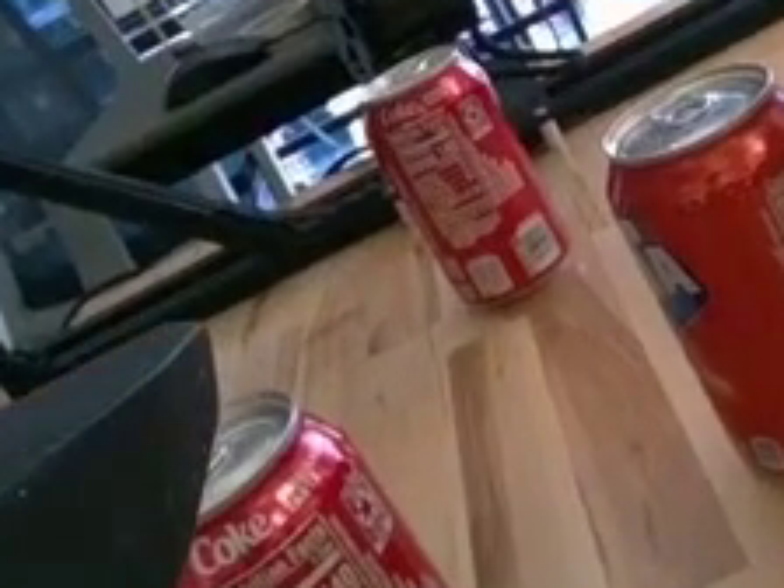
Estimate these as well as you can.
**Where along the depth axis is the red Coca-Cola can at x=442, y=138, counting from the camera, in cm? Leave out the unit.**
53.7

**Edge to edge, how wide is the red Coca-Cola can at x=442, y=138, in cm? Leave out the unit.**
6.8

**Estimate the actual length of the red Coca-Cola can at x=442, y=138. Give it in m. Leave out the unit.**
0.128

